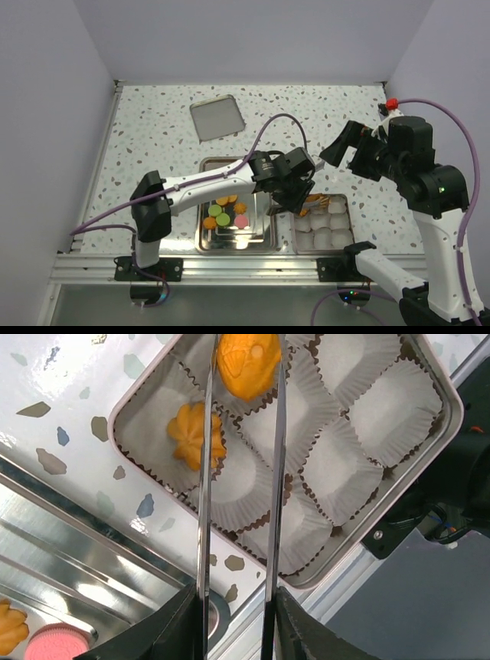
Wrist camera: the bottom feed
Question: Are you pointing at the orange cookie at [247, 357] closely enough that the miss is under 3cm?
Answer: no

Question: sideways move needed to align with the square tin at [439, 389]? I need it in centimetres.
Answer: 14.3cm right

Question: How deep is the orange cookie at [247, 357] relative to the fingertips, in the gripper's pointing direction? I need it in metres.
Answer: around 0.111m

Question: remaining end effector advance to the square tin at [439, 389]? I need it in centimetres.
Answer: around 15.6cm

